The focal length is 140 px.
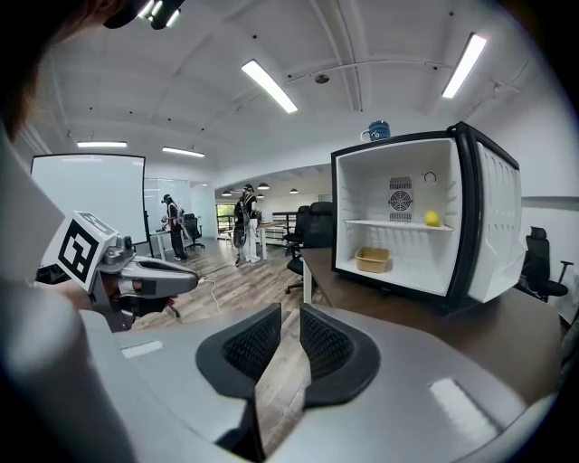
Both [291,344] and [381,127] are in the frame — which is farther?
[291,344]

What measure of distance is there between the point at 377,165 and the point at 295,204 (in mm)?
4410

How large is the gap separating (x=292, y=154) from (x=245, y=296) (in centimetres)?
336.1

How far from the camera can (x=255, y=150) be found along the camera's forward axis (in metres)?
3.661

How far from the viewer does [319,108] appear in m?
2.625

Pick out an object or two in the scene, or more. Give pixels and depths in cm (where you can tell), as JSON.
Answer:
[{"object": "shallow yellow container", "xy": [373, 259]}, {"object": "mug", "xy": [379, 132], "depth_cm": 35.8}]

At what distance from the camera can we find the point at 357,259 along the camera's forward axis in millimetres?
459

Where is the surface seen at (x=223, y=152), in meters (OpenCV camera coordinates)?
(-2.345, -2.849, 4.197)

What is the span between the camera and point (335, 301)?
15.03 inches

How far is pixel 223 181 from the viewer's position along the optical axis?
4.502m

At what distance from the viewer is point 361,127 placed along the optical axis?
245.0 cm

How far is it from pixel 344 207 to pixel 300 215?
2.840 metres

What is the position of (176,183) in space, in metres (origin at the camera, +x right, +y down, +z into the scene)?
(-3.699, -1.610, 3.593)

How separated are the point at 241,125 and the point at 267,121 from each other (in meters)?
0.718

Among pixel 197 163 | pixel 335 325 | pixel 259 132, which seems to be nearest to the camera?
pixel 335 325

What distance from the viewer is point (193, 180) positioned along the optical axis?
398.6 cm

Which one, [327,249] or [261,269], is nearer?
[327,249]

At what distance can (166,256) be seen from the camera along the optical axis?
3.047 m
